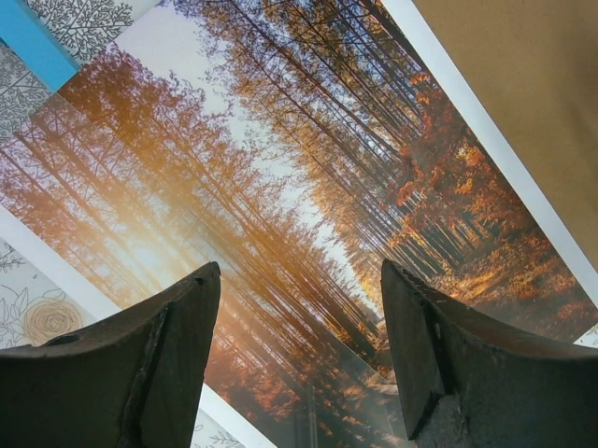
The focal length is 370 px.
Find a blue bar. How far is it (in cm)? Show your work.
Position in the image: (23, 33)
Opposite edges: (17, 54), (47, 29)
Size in pixels = sqrt((47 - 17)**2 + (54 - 29)**2) = 39 px
Physical size ~ 2.2 cm
Depth = focal length * physical size / size in pixels = 370 * 2.2 / 39 = 20.9 cm
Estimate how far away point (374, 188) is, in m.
0.258
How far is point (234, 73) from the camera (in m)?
0.231
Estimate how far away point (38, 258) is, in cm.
23.2
